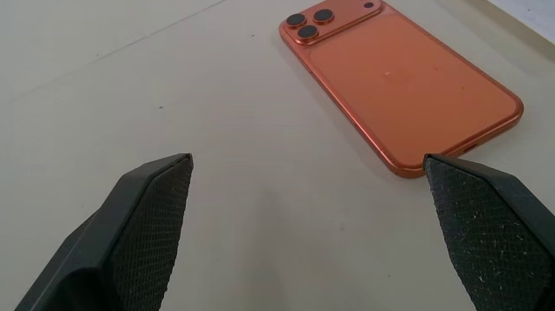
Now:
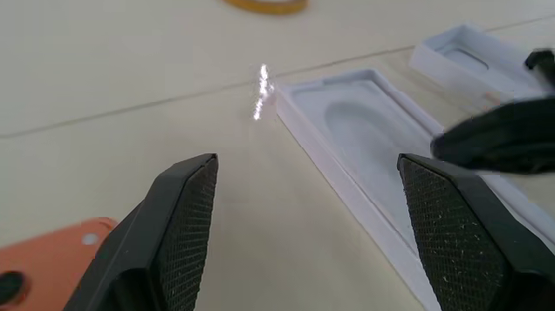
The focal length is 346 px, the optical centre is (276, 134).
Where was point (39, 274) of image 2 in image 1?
[336, 6]
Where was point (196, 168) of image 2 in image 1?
on the gripper
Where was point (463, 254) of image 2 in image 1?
on the gripper
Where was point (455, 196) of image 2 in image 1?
on the gripper
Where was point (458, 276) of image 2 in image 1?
on the gripper
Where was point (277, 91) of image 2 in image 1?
out of view
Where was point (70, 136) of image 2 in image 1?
out of view
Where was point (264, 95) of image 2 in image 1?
out of view
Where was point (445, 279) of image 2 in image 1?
on the gripper
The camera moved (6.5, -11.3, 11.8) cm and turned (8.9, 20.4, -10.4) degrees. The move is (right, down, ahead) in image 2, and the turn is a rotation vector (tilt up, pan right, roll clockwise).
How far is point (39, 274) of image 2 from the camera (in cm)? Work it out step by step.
In image 1: (336, 6)
Lens distortion: small
Corrected for the turn = (336, 6) rotated by (-8.9, -20.4, 10.4) degrees = (228, 66)
Shift in y = 66 - 274 = -208 px
Pixels from centre = 66 - 134 = -68 px
Depth = (focal length * move down - pixels from centre * move ahead) / shift = (346 * (-11.3) - (-68) * 11.8) / (-208) = (-3909.8 - (-802.4)) / (-208) = -3107.4 / (-208) = 14.9 cm
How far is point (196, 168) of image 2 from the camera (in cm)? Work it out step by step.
In image 1: it moves with the camera, so can't triangulate
Estimated depth ~ 8.5 cm
